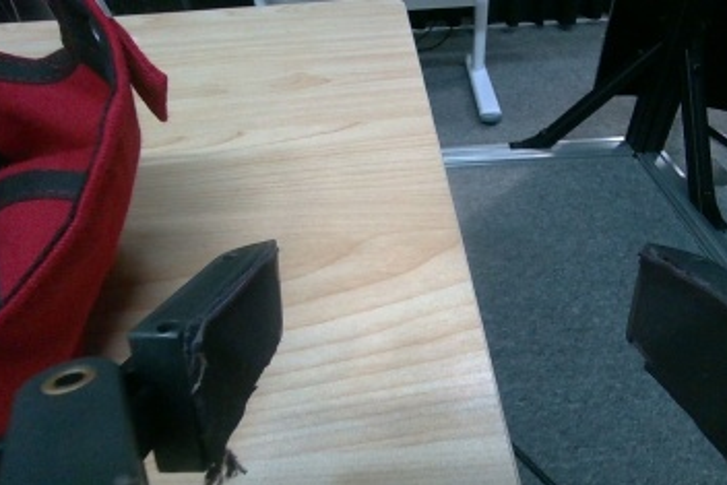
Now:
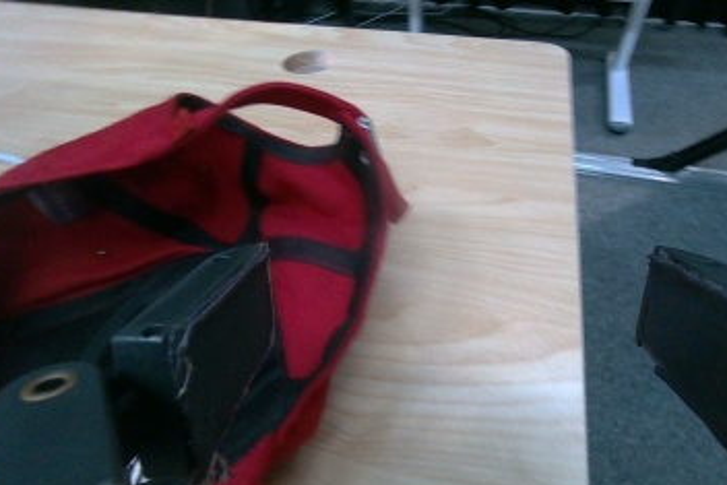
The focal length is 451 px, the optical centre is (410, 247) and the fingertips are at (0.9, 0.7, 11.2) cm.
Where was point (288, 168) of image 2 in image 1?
[10, 92]
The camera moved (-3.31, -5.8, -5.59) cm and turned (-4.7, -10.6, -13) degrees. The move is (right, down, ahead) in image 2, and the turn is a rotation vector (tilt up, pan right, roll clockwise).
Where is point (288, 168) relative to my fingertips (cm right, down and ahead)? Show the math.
Match in image 1: (10, 92)
Lens distortion: small
With the camera's turn undone = (10, 92) rotated by (4.7, 10.6, 13) degrees = (170, 1)
Parallax in y = 1 - 168 = -167 px
Pixels from centre = 1 - 247 = -246 px
Depth = (focal length * move down - pixels from centre * move ahead) / parallax = (451 * (-5.8) - (-246) * (-5.59)) / (-167) = (-2615.8 - 1375.14) / (-167) = -3990.94 / (-167) = 23.9 cm
Right of the camera = (x - centre x) * depth / focal length = (288 - 410) * 23.9 / 451 = -6.5 cm
Down from the camera = (y - centre y) * depth / focal length = (168 - 247) * 23.9 / 451 = -4.2 cm
From the fingertips = (right, down, depth) - fingertips = (-6.5, -4.2, 23.9) - (0.9, 0.7, 11.2) = (-7.4, -4.9, 12.7) cm
Between the fingers? no
